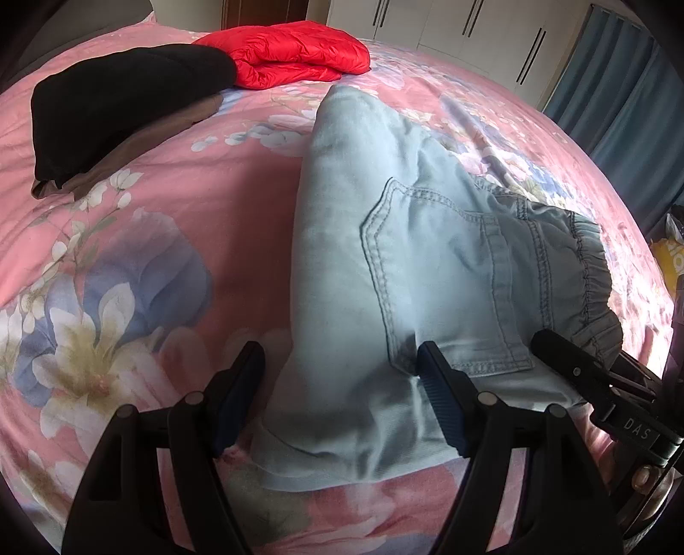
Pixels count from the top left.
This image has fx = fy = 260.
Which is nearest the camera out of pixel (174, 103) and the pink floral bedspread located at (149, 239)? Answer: The pink floral bedspread located at (149, 239).
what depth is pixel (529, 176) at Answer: About 26.3 cm.
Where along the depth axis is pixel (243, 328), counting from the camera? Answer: About 11.6 cm.
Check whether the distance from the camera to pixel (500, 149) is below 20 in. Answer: Yes.
